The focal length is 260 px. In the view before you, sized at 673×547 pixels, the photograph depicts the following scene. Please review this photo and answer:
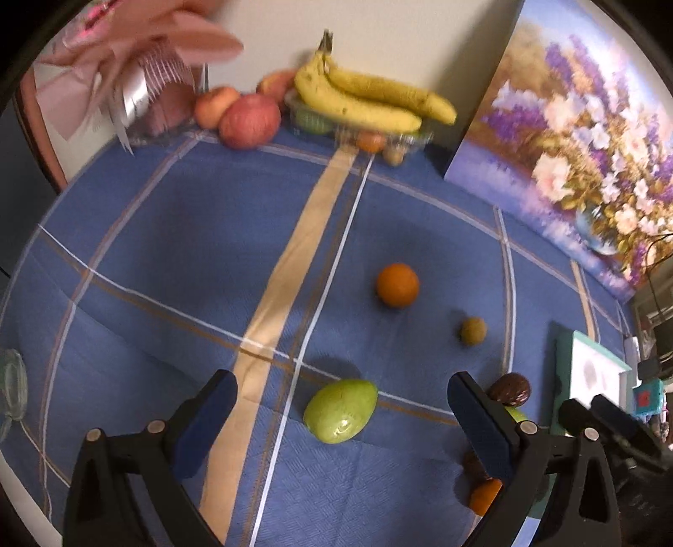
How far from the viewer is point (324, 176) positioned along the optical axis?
263 mm

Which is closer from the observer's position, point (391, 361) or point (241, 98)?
point (391, 361)

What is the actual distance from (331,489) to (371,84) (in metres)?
0.41

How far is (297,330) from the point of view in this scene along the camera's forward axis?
0.19 m

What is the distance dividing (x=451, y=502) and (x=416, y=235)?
25.7 cm

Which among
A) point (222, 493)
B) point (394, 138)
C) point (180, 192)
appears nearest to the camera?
point (222, 493)

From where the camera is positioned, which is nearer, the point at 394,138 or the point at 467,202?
the point at 394,138

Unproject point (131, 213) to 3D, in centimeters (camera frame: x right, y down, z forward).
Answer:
(-22.4, -8.9, 20.0)

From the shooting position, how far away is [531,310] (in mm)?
246

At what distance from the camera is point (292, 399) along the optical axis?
0.552ft

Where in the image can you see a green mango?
(339, 410)

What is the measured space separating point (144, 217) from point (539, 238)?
1.746 feet

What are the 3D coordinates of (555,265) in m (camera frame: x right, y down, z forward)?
(0.336, -0.047, 0.298)

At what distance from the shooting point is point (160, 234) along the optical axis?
198 millimetres

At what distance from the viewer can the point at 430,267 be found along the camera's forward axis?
9.33 inches

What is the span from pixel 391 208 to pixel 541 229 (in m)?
0.28

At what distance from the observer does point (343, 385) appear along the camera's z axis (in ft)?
0.51

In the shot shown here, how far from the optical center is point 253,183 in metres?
0.24
